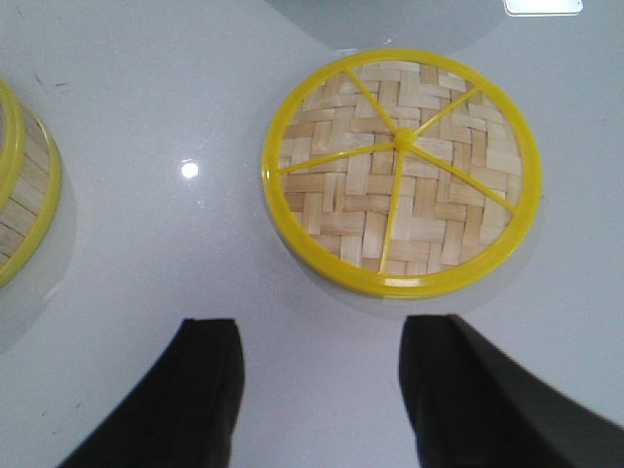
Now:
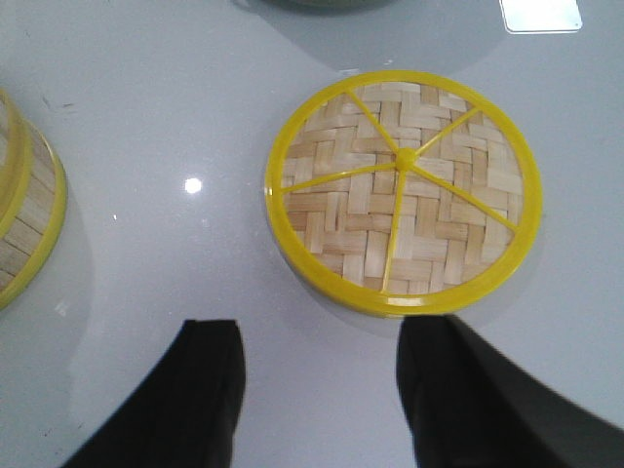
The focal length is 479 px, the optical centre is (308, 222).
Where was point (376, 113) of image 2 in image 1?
[375, 93]
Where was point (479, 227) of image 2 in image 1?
[477, 208]
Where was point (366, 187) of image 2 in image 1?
[364, 168]
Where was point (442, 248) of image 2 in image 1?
[440, 229]
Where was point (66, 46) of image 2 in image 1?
[59, 24]
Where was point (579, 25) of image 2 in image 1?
[579, 8]
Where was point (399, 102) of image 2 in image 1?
[398, 82]
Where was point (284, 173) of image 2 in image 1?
[281, 153]
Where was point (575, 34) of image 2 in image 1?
[576, 17]
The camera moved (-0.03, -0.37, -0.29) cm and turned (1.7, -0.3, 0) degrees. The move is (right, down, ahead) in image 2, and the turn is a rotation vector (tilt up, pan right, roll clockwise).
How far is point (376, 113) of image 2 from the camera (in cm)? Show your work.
In image 1: (375, 93)
Lens distortion: small
With the camera's turn undone = (375, 93) rotated by (-1.7, 0.3, 0) degrees = (377, 108)
Parallax in y = 108 − 113 = -5 px, too small to triangulate
Depth ≈ 40.2 cm
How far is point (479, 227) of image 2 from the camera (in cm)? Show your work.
In image 1: (477, 208)
Lens distortion: small
With the camera's turn undone = (477, 208) rotated by (-1.7, 0.3, 0) degrees = (480, 222)
Parallax in y = 222 − 227 = -5 px, too small to triangulate
Depth ≈ 36.2 cm
